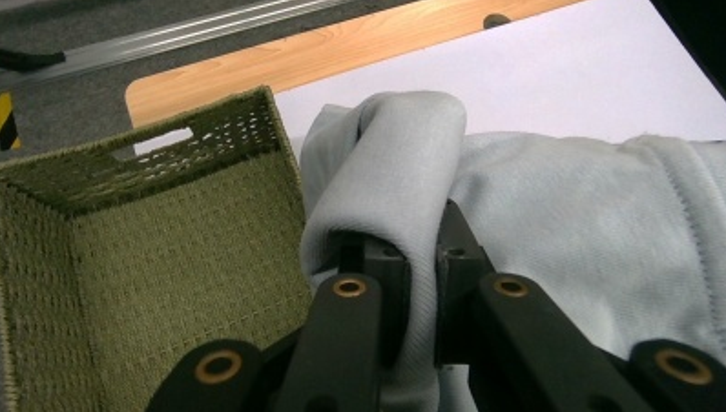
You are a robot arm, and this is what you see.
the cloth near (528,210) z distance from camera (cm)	15.7
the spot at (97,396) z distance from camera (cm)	38.7
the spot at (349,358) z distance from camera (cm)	5.6
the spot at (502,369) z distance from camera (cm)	6.2
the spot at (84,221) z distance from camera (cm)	44.5
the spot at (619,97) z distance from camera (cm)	56.4
